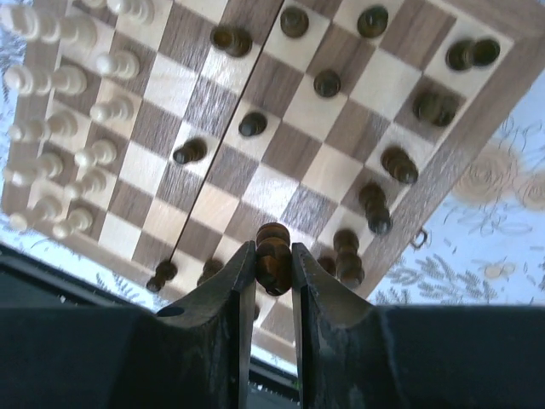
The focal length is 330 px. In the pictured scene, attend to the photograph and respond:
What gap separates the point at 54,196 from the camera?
25.6 cm

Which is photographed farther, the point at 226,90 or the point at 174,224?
the point at 174,224

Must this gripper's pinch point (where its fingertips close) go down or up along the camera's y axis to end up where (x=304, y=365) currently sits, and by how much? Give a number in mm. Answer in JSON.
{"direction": "down", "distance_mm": 25}

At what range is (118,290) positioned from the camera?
1.023ft

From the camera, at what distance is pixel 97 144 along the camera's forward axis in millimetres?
224

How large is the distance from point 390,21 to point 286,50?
0.193 ft

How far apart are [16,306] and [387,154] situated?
383 millimetres

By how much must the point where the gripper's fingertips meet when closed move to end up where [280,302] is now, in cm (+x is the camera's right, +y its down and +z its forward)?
(0.5, 5.4, 10.9)

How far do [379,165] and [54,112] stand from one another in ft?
0.734

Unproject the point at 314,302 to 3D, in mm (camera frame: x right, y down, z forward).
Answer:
(10, 23, 82)

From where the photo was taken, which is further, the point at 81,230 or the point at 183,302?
the point at 81,230

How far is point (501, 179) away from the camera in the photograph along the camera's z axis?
0.225m

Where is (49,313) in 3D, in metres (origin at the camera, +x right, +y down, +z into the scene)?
(-0.023, 0.011, 0.034)

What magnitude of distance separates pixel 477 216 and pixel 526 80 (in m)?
0.094

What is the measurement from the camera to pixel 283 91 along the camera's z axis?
0.661 ft

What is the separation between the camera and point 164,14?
0.196 meters

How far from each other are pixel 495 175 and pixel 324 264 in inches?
5.16

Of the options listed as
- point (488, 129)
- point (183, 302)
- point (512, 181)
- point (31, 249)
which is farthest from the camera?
point (31, 249)

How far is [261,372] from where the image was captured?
32.9 centimetres

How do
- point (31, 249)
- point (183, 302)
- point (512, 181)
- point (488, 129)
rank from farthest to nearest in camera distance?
point (31, 249), point (512, 181), point (488, 129), point (183, 302)

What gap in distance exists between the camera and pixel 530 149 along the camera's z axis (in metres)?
0.216

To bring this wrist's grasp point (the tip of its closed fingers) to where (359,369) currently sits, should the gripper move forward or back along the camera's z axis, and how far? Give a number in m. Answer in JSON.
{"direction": "back", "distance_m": 0.104}

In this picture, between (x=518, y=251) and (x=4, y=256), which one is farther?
(x=4, y=256)

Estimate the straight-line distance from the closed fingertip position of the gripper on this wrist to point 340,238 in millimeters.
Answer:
85

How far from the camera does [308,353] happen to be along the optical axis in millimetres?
82

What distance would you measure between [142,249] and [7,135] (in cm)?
14.9

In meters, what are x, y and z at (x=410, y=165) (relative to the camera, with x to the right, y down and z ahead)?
(0.070, -0.022, 0.173)
